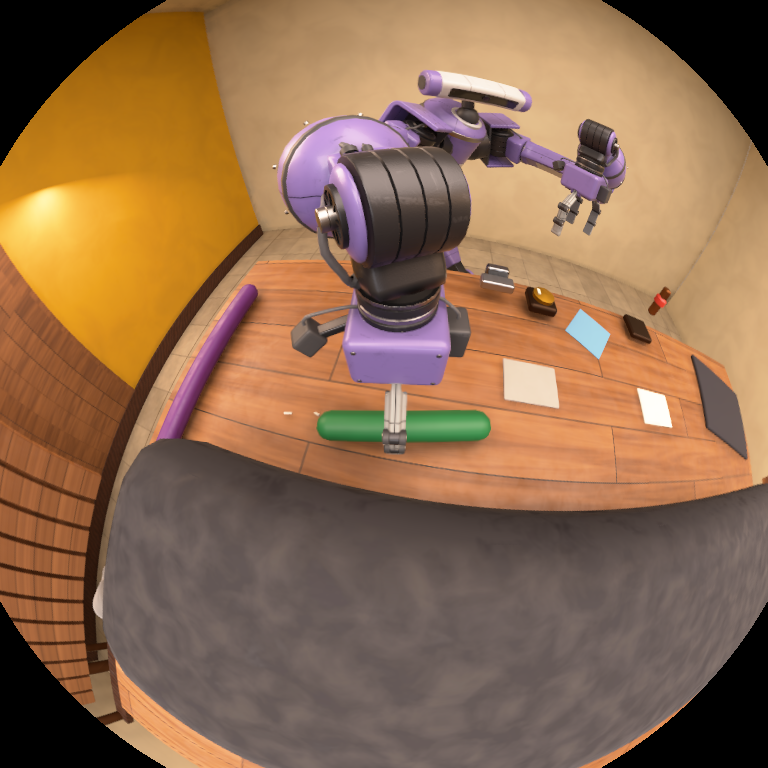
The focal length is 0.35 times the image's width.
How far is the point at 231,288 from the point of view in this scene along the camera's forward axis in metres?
1.910

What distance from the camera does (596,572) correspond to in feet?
0.501

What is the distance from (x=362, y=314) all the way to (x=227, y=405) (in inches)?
18.00

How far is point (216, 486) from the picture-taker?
0.226m

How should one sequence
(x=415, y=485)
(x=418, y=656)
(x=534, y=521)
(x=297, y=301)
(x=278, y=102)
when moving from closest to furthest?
(x=418, y=656) < (x=534, y=521) < (x=415, y=485) < (x=297, y=301) < (x=278, y=102)

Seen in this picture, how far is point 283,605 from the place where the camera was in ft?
0.514

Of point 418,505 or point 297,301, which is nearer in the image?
point 418,505

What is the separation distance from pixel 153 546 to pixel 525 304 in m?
0.859

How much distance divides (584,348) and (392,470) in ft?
1.841

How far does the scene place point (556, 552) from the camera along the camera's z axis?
0.587ft

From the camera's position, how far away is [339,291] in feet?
2.155

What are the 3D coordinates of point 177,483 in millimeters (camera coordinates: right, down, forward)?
(-230, 111, 219)

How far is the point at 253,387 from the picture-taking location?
1.713 ft

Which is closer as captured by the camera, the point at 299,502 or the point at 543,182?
the point at 299,502

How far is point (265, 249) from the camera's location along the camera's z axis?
86.19 inches

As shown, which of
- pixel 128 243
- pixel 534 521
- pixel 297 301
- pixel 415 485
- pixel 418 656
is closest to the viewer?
pixel 418 656

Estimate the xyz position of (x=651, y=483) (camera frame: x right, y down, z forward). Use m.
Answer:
(0.610, 0.227, 0.353)

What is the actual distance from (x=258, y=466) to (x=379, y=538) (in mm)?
173

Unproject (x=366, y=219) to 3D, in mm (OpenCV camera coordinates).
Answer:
(-8, -78, 109)

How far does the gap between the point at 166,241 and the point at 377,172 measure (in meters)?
2.198

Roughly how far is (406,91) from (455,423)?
2269mm

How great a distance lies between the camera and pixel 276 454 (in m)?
0.448

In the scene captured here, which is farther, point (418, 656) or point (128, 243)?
point (128, 243)
